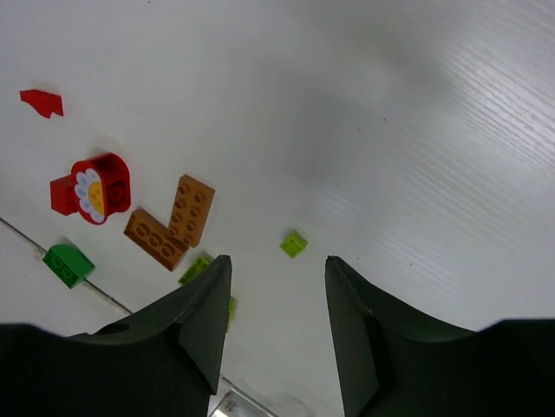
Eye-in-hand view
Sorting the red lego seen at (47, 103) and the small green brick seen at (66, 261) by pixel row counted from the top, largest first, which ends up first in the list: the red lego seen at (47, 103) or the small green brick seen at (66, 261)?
the small green brick

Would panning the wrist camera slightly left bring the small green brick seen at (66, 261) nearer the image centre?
yes

